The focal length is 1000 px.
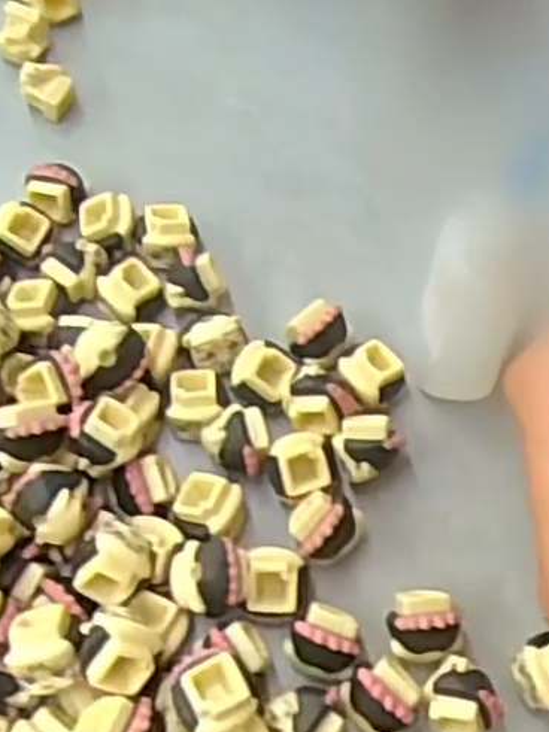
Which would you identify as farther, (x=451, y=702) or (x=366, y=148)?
(x=366, y=148)

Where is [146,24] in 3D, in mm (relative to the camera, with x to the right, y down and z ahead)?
(-40, -108, 311)

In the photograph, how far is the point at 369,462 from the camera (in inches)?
9.25

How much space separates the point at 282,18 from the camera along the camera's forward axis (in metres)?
0.306

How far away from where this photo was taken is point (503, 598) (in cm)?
23.3

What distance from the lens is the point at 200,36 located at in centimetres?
30.7

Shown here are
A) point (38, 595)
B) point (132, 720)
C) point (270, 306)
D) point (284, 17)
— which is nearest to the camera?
point (132, 720)

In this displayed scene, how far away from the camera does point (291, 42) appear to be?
0.991 feet

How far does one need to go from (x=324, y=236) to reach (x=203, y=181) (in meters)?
0.039

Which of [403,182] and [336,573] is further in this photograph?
[403,182]

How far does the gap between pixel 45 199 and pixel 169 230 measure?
3.6 cm

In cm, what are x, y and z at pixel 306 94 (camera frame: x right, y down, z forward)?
(1.0, -8.1, 29.5)

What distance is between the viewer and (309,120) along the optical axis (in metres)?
0.293

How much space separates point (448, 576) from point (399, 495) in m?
0.023

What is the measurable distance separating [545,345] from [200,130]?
142 millimetres

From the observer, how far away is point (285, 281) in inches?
10.65

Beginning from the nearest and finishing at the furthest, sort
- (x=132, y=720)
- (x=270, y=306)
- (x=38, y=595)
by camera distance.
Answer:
(x=132, y=720) → (x=38, y=595) → (x=270, y=306)

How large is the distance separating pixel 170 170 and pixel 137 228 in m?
0.030

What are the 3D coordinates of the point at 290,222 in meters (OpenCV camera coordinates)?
(0.004, -0.040, 0.278)

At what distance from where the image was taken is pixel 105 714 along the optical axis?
0.664 feet

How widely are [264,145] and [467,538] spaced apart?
0.413 ft

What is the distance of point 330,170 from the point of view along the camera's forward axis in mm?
288

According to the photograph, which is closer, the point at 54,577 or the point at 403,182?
the point at 54,577
